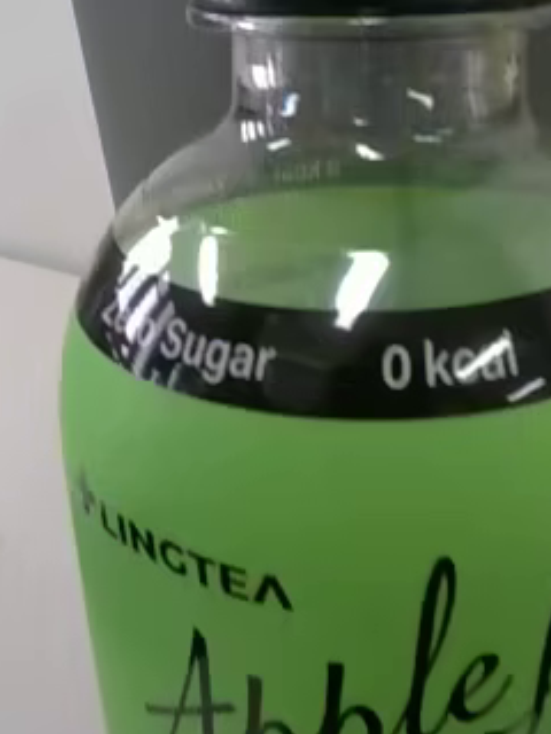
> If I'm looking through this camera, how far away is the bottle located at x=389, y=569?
about 6.4 cm
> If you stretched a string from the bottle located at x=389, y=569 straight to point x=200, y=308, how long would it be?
about 2.3 cm
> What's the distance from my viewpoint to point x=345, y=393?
about 6.2 cm
